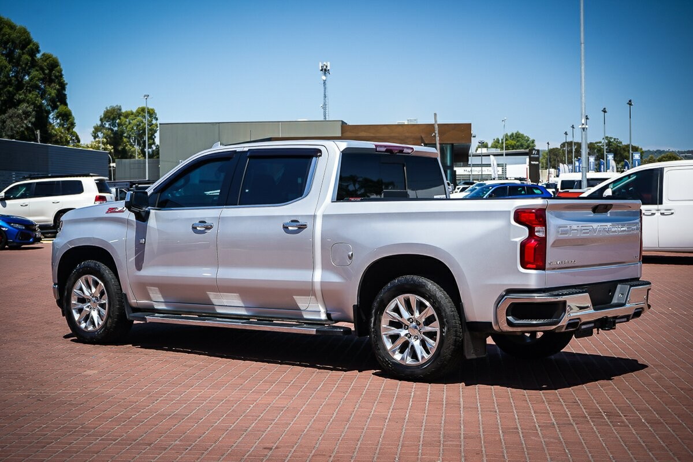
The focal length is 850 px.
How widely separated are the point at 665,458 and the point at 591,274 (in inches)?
82.5

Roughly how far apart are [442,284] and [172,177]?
3274 millimetres

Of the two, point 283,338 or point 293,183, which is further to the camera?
point 283,338

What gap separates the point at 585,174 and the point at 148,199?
93.5 feet

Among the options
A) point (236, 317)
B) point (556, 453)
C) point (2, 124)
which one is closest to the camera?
point (556, 453)

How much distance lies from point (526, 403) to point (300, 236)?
8.19 feet

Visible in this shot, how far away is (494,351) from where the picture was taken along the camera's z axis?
8789 millimetres

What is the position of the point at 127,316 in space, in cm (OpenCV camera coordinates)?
(-228, 89, 882)

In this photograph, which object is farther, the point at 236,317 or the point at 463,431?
the point at 236,317

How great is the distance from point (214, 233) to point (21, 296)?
22.3ft

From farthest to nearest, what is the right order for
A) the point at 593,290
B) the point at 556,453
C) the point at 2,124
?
the point at 2,124 → the point at 593,290 → the point at 556,453

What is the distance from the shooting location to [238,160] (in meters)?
8.38

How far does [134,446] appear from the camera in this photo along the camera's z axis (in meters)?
5.32

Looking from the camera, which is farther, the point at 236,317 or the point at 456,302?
the point at 236,317

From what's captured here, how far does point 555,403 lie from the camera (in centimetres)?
643

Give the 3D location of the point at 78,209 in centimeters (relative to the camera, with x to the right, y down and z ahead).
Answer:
(-298, -24, 939)

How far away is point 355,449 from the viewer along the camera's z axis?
525cm

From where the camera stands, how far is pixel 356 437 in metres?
5.52

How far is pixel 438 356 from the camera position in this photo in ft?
22.6

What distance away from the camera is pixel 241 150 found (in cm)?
840

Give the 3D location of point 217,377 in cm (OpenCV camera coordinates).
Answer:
(-114, 129, 747)

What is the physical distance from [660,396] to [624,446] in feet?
5.03

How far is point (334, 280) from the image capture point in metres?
7.46
